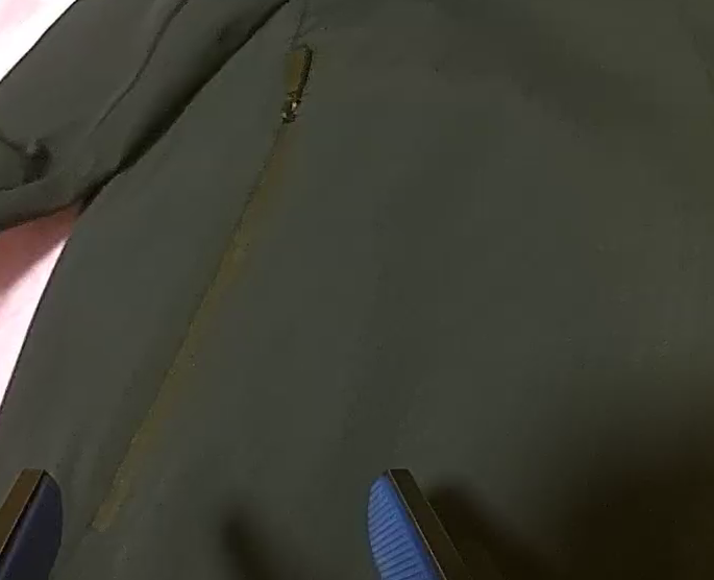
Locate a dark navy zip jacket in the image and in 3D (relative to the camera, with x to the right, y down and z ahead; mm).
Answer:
(536, 249), at (44, -10, 151)

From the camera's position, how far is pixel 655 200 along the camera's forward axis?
14.4 cm

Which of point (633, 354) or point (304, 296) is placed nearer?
point (633, 354)

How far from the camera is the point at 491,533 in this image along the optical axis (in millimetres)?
125

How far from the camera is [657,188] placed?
0.146 meters

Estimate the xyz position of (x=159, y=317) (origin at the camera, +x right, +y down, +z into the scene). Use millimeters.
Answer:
(-62, 9, 195)

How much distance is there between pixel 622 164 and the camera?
0.501 ft

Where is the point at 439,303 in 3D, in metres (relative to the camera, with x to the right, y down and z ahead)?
(0.020, 0.003, 0.155)

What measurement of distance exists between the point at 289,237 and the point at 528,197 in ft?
0.229

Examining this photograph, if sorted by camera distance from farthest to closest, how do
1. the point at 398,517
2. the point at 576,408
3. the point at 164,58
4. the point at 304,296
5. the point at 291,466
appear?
1. the point at 164,58
2. the point at 304,296
3. the point at 291,466
4. the point at 576,408
5. the point at 398,517

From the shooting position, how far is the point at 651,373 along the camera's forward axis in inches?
4.97

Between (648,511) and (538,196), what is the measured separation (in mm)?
80

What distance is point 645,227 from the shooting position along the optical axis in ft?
0.466

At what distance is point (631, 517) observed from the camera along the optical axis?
115 mm

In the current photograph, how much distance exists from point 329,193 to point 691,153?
0.103 metres

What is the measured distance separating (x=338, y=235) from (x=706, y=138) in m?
0.105

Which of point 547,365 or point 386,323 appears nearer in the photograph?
point 547,365

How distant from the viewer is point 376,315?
0.161 metres
